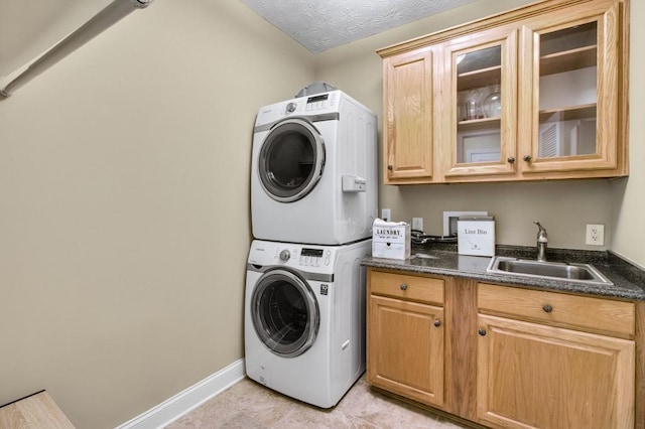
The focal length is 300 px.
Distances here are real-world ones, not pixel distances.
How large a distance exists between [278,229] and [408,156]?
1030mm

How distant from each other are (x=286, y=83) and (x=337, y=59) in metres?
0.58

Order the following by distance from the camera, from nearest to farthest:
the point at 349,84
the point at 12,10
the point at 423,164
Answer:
the point at 12,10 → the point at 423,164 → the point at 349,84

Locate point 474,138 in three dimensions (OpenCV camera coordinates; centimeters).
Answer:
(96, -48, 192)

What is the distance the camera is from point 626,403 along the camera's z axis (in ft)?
4.15

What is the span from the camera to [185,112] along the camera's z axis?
179 cm

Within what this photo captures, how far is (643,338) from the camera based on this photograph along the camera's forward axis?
1242 mm

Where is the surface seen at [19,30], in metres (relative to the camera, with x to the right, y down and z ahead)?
(-1.21, -0.73, 1.21)

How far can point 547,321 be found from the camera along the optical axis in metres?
1.41

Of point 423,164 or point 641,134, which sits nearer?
point 641,134

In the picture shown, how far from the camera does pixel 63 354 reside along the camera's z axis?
134cm

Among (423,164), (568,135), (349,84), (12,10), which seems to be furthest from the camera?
(349,84)

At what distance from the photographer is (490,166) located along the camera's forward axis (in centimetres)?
185

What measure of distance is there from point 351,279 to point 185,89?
1548mm

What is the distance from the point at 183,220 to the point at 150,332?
0.64 meters

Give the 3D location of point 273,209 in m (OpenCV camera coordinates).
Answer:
(-0.33, -0.03, 2.06)

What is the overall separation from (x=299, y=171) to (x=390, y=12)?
141cm

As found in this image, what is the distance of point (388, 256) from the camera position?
199cm

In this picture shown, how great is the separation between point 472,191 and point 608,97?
866 millimetres

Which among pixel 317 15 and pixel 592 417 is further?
pixel 317 15

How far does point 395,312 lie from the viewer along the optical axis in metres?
1.83

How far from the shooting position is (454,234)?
2.25 meters

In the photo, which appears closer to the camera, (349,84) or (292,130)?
(292,130)
